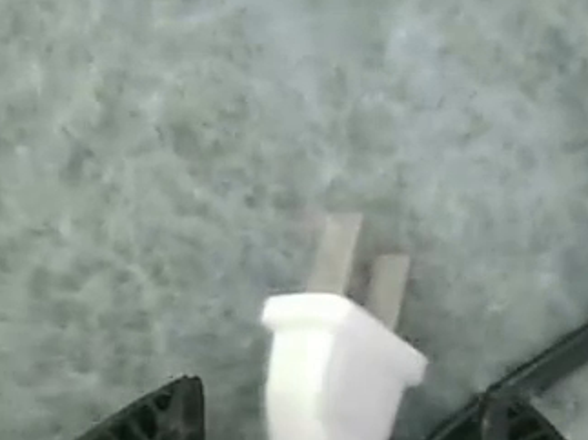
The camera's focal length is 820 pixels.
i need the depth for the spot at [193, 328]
122 millimeters
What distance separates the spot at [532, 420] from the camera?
113 millimeters
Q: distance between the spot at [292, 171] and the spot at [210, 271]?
19 millimeters
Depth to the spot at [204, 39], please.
122 millimeters
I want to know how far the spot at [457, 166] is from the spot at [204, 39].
42 millimeters
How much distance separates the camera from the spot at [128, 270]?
121 millimeters
